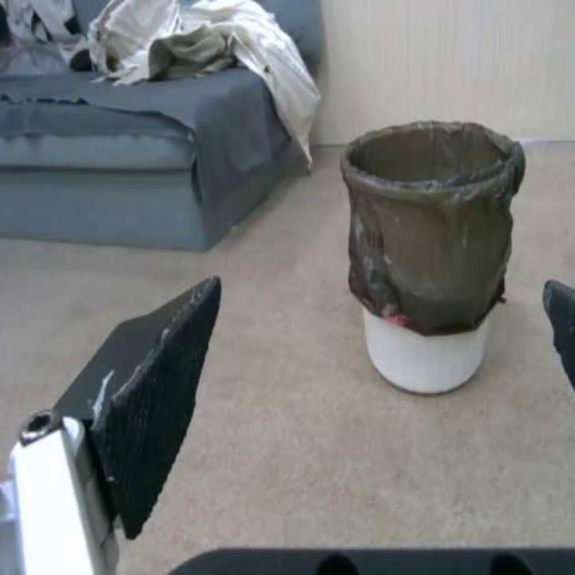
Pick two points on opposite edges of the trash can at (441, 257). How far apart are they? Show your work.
True size ≈ 20.6 cm
Opposite edges: (350, 257), (509, 257)
Apparent size = 509 - 350 = 159 px
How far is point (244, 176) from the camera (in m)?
1.010
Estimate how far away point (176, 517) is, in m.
0.452
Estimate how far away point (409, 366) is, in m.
0.536
